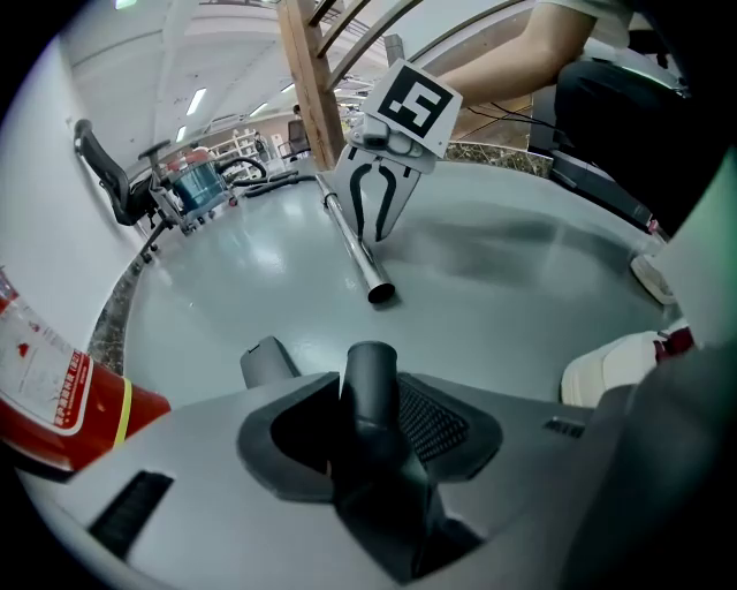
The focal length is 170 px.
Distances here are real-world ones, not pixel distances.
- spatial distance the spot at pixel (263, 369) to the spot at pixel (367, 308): 120 mm.
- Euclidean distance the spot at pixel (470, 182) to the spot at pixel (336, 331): 595 mm.
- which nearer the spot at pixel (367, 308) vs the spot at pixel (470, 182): The spot at pixel (367, 308).
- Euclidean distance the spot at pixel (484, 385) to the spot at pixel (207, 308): 394 mm.
